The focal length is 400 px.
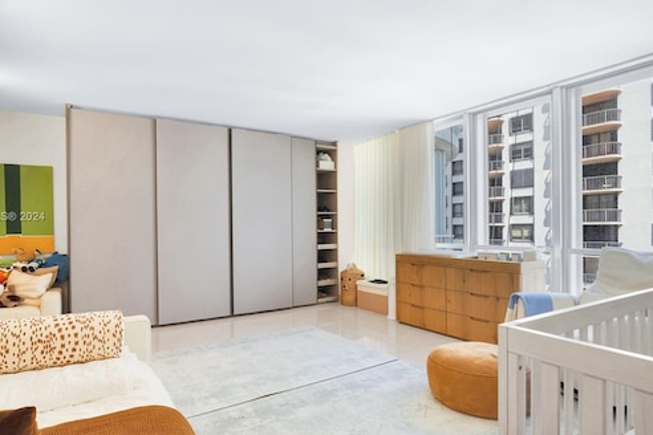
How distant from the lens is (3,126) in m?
3.90

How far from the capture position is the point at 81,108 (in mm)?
3923

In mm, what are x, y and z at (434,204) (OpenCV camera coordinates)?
(1281, -153, 4851)

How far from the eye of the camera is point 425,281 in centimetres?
432

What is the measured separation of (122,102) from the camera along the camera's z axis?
12.6ft

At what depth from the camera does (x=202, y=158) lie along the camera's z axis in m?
4.59

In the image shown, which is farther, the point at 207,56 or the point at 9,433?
the point at 207,56

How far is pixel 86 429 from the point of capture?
129 centimetres

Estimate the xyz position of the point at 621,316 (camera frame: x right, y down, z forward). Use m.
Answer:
(1.20, 0.40, 1.71)

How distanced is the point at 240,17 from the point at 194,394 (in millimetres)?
2422

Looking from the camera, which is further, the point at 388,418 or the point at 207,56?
the point at 207,56

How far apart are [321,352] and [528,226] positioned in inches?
92.9

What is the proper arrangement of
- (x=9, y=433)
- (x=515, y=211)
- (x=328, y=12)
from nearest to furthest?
(x=9, y=433) < (x=328, y=12) < (x=515, y=211)

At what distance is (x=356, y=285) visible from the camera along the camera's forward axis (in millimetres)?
5530

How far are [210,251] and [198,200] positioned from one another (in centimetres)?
62

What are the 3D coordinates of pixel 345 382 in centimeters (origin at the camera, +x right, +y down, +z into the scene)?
(13, 118, 284)

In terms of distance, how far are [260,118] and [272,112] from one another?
0.31 metres

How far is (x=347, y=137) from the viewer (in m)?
5.62

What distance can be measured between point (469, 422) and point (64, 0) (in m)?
3.27

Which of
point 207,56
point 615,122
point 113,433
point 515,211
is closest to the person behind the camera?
point 113,433

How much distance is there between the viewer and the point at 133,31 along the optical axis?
243 centimetres

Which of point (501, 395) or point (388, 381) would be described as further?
point (388, 381)

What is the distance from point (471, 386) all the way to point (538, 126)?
2709 mm
